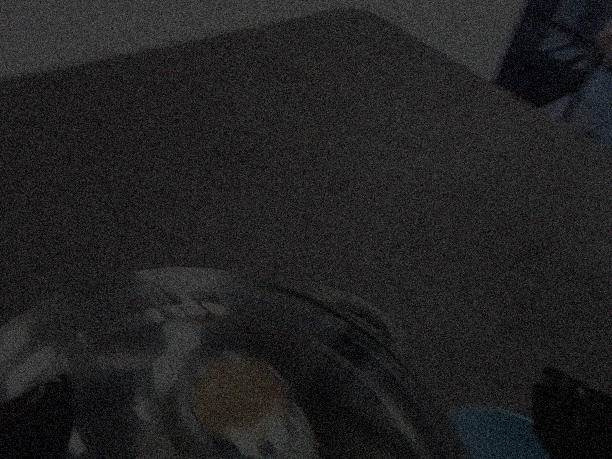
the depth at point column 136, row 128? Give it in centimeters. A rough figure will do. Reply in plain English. Looking through the camera, point column 136, row 128 is about 72 cm away.
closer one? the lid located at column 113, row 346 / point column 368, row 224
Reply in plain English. Of the lid located at column 113, row 346 and point column 368, row 224, the shallower in depth is the lid located at column 113, row 346.
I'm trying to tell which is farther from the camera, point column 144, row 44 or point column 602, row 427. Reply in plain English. Comparing point column 602, row 427 and point column 144, row 44, the more distant object is point column 144, row 44.
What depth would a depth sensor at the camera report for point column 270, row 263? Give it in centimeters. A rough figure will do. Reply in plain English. The range from the camera to point column 270, row 263 is 61 cm.
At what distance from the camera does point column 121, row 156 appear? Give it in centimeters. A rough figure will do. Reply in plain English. The camera sees point column 121, row 156 at a depth of 68 cm.
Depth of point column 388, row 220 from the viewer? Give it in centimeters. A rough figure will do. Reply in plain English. Point column 388, row 220 is at a depth of 69 cm.
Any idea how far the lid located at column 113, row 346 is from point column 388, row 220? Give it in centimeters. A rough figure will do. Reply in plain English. A string stretched from the lid located at column 113, row 346 to point column 388, row 220 would measure 39 cm.
